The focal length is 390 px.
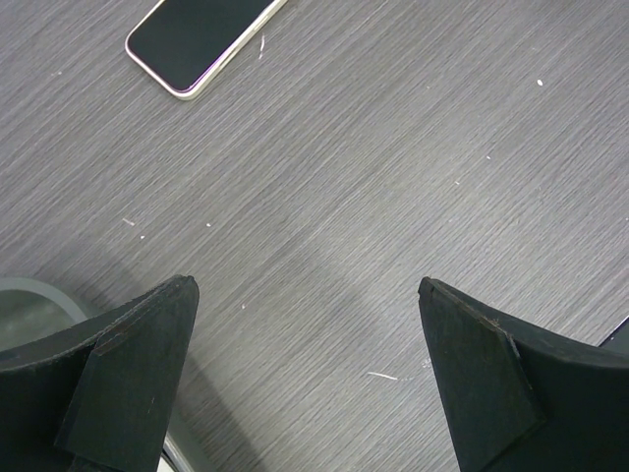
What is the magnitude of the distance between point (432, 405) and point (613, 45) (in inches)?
13.40

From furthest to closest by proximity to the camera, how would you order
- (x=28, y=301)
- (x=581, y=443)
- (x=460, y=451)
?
(x=28, y=301), (x=460, y=451), (x=581, y=443)

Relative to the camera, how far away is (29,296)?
27.5 centimetres

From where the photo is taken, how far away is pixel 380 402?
1.006ft

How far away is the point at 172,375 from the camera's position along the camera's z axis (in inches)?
4.87

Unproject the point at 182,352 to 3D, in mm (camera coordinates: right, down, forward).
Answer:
(-46, 40, 134)

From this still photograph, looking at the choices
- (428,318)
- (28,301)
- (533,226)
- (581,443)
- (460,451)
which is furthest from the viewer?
(533,226)

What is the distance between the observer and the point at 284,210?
1.045 feet

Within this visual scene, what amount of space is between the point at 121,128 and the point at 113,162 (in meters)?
0.030

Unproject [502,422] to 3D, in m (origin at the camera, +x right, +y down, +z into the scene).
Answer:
(0.042, 0.041, 0.086)

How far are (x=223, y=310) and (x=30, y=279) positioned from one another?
0.436ft

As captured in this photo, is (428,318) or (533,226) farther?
(533,226)

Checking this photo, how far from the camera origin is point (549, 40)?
1.078 ft

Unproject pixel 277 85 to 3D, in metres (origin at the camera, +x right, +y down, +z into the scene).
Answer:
(-0.032, -0.130, 0.327)

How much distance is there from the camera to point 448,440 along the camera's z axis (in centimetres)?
30.4

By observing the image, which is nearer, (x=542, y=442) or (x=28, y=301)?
(x=542, y=442)

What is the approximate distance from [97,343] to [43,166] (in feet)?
1.028

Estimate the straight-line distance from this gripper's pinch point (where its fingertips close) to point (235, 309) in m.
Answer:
0.179

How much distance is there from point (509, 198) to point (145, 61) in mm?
322

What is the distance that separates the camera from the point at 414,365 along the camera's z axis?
1.013ft

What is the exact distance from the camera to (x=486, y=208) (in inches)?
12.51

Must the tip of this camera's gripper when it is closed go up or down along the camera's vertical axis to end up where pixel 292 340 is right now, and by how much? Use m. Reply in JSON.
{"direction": "down", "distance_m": 0.064}

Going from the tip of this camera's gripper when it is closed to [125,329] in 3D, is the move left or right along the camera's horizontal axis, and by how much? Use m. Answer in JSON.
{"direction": "left", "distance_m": 0.042}

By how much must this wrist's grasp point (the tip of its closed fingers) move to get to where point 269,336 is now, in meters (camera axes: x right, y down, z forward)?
(-0.033, 0.061, 0.162)

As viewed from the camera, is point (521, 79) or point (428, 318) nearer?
point (428, 318)

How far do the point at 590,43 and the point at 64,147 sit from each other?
45.8cm

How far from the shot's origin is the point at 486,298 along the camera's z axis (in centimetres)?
31.2
